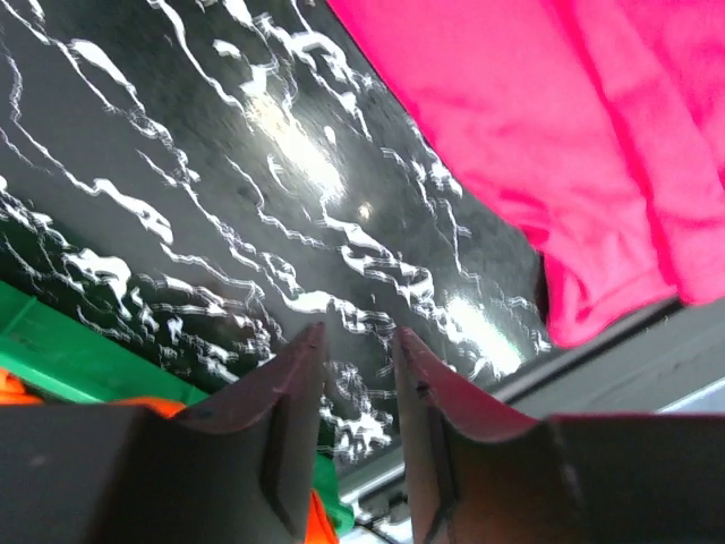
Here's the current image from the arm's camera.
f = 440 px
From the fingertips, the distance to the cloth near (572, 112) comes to 19.6 cm.
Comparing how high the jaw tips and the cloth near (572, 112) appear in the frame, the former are lower.
